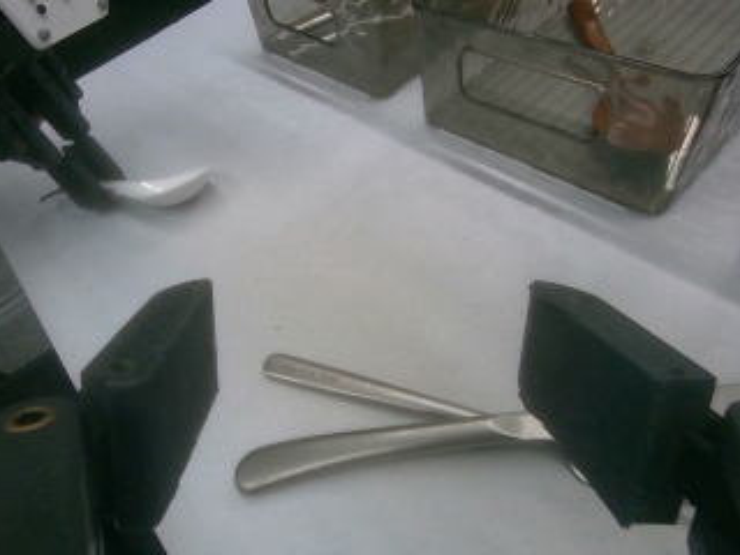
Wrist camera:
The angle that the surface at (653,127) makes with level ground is 89 deg.
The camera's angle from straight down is 38 deg.
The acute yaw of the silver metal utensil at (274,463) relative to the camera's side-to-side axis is 8 deg.
